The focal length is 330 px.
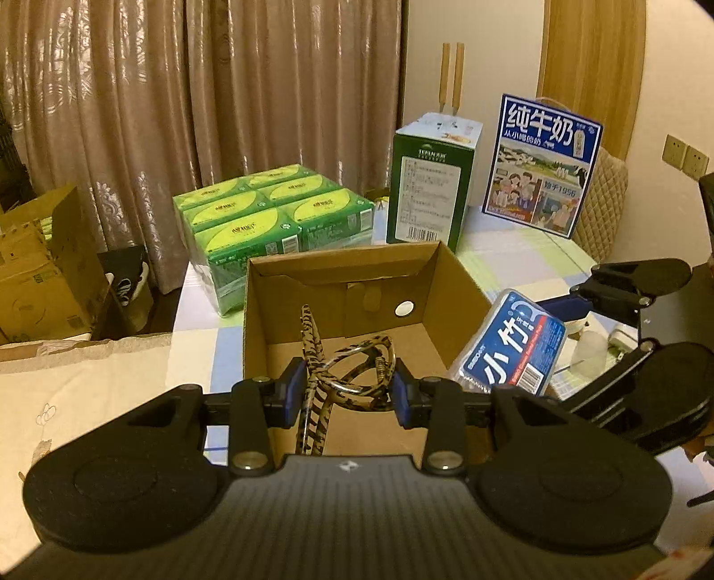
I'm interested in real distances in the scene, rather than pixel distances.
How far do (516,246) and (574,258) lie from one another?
13.9cm

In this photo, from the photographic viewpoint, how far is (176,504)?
4.3 centimetres

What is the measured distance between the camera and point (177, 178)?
1263 mm

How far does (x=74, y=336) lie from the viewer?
29.66 inches

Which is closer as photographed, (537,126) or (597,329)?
(597,329)

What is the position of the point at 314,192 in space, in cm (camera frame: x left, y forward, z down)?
(5.5, 52.2, -14.7)

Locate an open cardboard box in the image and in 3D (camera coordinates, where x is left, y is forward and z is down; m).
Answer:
(357, 263), at (-0.009, 0.342, -0.021)

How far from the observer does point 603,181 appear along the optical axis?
702 millimetres

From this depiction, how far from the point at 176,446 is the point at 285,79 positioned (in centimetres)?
138.1

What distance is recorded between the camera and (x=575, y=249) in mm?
604

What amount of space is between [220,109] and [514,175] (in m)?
1.09

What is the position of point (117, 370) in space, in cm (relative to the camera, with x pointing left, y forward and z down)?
(55.1, 63.7, 20.7)

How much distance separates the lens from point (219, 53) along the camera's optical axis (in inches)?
38.46

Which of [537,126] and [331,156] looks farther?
[331,156]

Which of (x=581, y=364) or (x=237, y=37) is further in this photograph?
(x=237, y=37)

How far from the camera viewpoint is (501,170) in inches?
24.69

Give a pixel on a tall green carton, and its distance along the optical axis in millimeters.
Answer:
[428,192], 494 millimeters

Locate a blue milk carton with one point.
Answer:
(544,165)

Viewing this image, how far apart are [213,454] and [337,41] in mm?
1369

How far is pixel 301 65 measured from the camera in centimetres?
109.8
